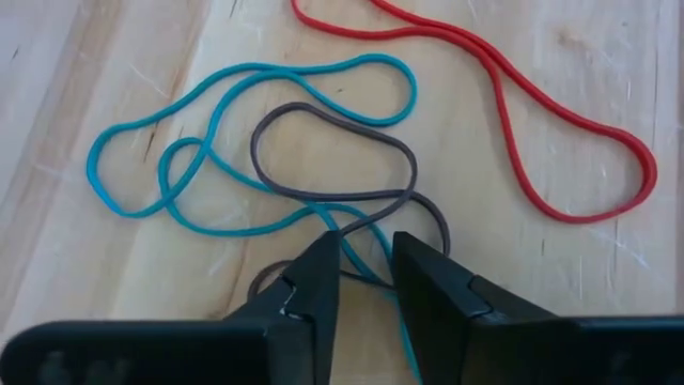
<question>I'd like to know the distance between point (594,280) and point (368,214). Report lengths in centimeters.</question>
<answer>7.0 cm</answer>
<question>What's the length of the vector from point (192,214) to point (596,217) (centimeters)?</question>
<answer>13.5 cm</answer>
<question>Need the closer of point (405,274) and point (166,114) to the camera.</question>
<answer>Point (405,274)</answer>
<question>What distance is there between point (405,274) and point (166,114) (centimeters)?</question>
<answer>11.6 cm</answer>
